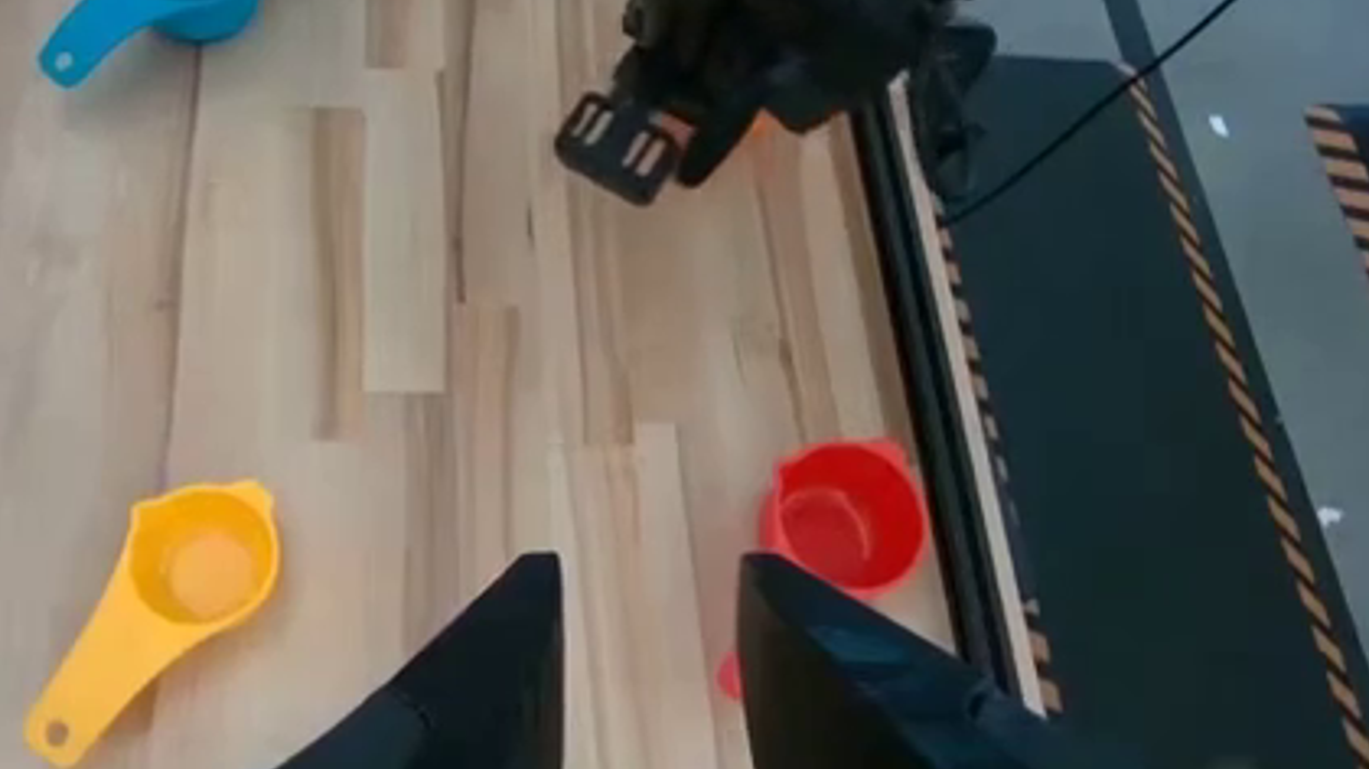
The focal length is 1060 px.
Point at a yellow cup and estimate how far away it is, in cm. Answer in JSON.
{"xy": [197, 568], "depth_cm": 48.3}
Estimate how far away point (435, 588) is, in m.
0.508
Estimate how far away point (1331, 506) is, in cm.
158.8
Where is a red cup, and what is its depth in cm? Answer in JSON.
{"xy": [842, 516], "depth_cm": 54.7}
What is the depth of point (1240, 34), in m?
1.968
